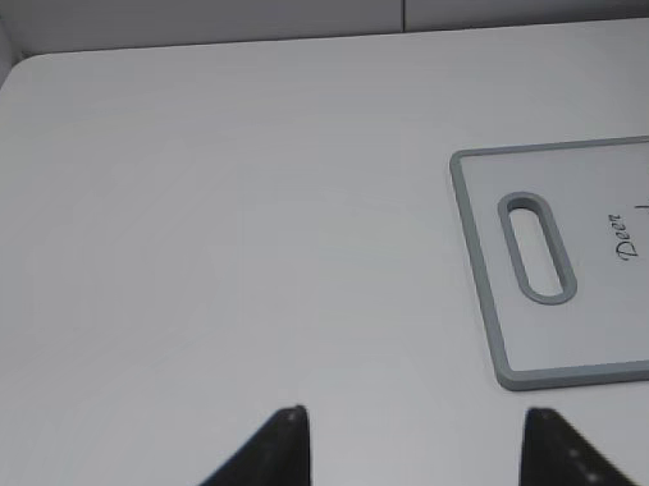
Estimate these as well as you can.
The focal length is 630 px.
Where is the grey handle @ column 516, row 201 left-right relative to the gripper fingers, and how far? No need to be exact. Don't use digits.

right by eight centimetres

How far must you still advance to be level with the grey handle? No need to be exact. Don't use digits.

thirty-eight centimetres

